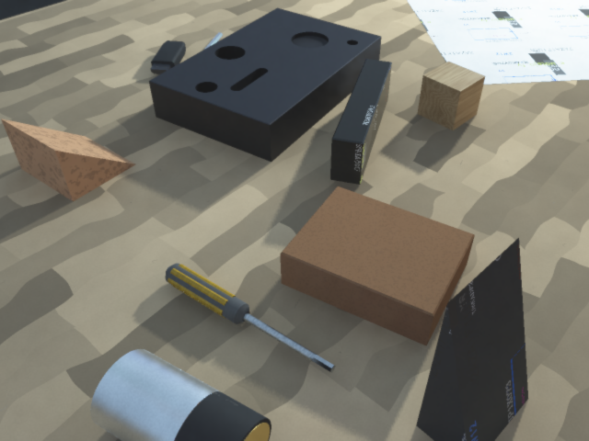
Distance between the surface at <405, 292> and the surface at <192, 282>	0.103 meters
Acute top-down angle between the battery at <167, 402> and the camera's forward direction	57°
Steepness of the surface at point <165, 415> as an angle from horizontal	23°
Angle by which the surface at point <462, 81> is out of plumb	90°
